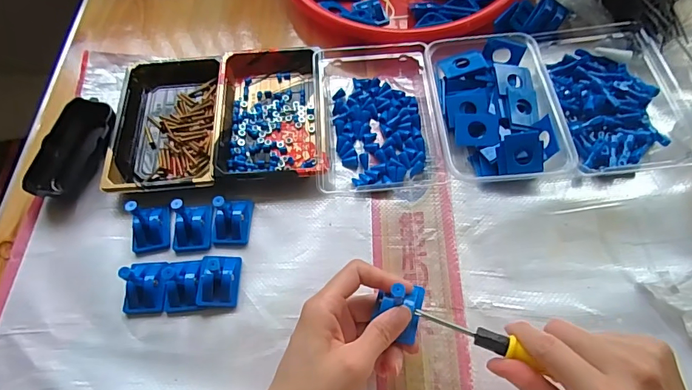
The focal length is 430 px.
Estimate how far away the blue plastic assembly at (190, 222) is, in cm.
38.2
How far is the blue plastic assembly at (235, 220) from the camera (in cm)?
38.6
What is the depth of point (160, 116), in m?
0.442
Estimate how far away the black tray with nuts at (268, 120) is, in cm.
44.4
